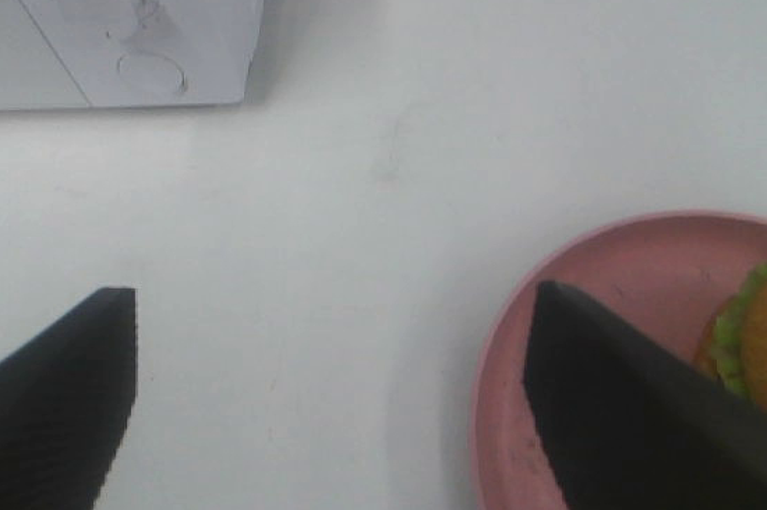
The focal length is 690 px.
Question: How much lateral travel brings the tool tip in line with the burger at <753, 337> in m? Number only. Positive means right.
Answer: 0.150

Question: Vertically, in the gripper's view, how far is the burger at <753, 337> from the jaws' center line in m? Number only. Positive means down.
Answer: 0.076

